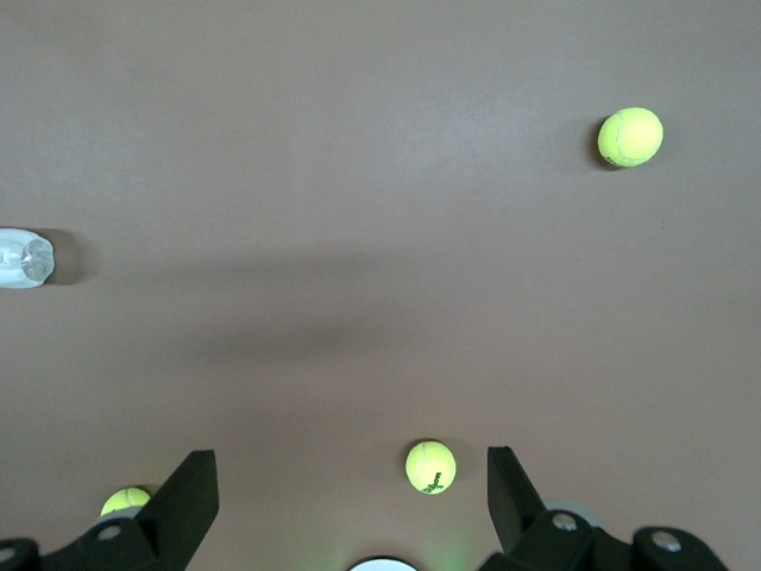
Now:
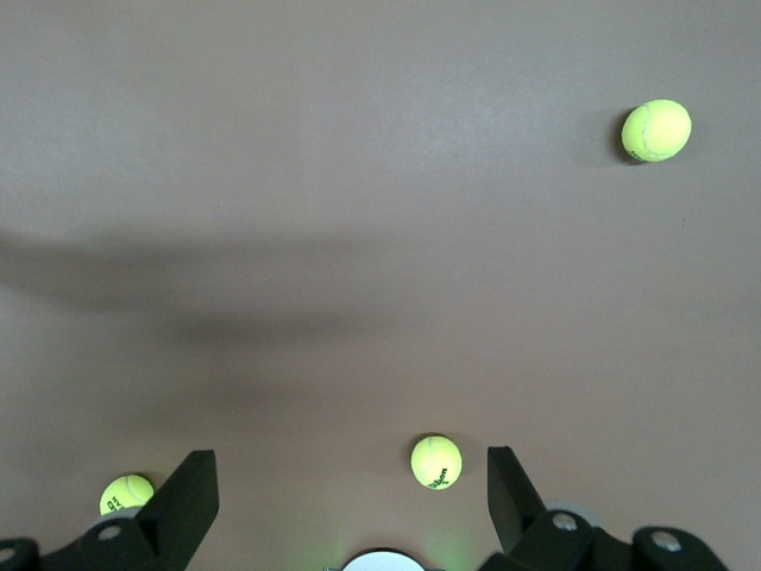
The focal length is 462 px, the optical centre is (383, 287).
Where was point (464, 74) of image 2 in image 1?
[444, 88]
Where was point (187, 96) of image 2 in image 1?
[180, 117]
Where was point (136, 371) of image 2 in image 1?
[134, 385]
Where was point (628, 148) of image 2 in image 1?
[604, 154]
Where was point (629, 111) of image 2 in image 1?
[604, 119]
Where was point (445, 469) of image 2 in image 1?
[439, 473]
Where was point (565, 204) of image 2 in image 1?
[546, 209]
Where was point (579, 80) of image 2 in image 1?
[555, 91]
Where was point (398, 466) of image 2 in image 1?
[393, 472]
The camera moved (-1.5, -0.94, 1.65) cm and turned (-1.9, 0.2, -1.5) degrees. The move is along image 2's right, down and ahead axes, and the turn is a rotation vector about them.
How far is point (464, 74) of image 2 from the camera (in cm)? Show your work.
In image 1: (444, 88)
Lens distortion: small
Without the rotation = (444, 88) rotated by (1.9, -0.2, 1.5) degrees = (449, 71)
Shift in x = 449 - 464 = -15 px
Pixels from centre = 449 - 383 = 66 px
Depth = (focal length * move right - pixels from centre * move ahead) / shift = (462 * (-1.5) - 66 * 1.65) / (-15) = (-693 - 108.9) / (-15) = -801.9 / (-15) = 53.5 cm
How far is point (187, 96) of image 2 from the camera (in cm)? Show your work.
In image 1: (180, 117)
Lens distortion: small
Without the rotation = (180, 117) rotated by (1.9, -0.2, 1.5) degrees = (180, 94)
Shift in x = 180 - 187 = -7 px, too small to triangulate
Depth by eye: about 54.9 cm
